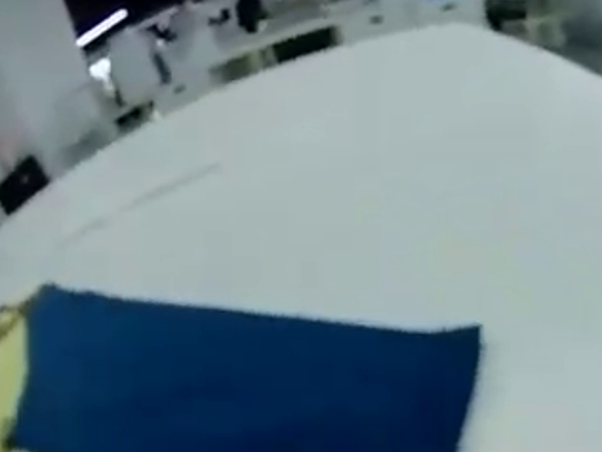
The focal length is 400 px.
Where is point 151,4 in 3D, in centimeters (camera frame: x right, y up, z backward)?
(-249.6, 343.8, -522.7)

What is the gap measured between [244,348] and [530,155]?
23.1 cm

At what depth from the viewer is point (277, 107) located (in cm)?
58.9

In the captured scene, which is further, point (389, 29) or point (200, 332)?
point (389, 29)

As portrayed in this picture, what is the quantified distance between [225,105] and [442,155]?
1.883 feet

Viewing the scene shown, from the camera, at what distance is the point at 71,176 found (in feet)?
3.249

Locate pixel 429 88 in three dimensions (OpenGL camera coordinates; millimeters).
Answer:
(143, 169, -442)

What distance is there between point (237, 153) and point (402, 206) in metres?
0.271

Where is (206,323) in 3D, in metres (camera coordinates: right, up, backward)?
(-0.057, -0.054, -0.227)

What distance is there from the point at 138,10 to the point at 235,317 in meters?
6.541

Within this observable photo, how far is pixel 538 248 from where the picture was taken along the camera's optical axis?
0.580ft

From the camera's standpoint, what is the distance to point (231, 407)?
167mm

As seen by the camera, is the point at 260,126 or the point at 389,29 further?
the point at 389,29

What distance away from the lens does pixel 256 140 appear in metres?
0.483

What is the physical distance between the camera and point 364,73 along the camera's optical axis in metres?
0.604

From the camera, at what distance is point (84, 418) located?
0.201m

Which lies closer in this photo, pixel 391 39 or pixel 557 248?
pixel 557 248

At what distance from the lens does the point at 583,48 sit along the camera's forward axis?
5.747ft

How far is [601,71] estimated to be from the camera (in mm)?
1668

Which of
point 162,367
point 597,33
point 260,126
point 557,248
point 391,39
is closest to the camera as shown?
point 557,248

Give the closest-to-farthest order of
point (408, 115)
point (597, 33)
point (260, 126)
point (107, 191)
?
point (408, 115) < point (260, 126) < point (107, 191) < point (597, 33)

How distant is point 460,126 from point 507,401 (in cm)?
26.3

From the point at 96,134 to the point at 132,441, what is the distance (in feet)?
9.799
